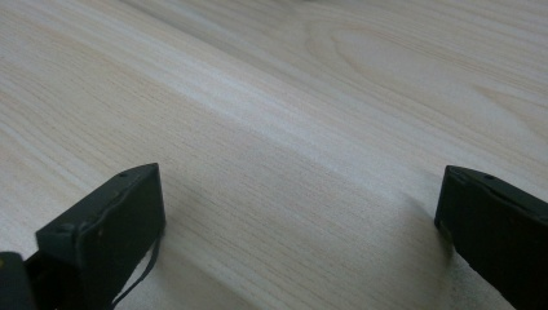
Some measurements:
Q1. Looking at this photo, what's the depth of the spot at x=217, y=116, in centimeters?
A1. 11.7 centimeters.

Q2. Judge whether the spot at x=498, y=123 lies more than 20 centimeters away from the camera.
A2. No.

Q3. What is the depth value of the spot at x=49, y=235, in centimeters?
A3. 4.8 centimeters.

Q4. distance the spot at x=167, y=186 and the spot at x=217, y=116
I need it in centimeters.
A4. 3.5 centimeters.

